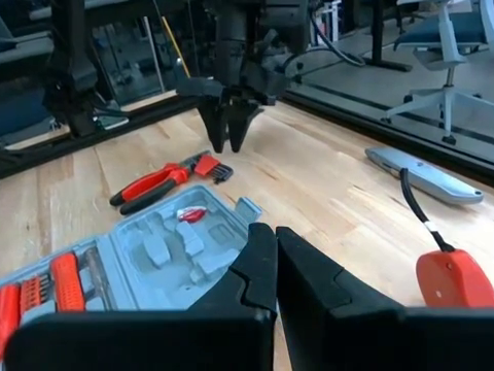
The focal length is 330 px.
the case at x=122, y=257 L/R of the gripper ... left
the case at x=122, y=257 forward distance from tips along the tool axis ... 8 in
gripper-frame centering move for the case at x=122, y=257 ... left by 5 in, down by 5 in
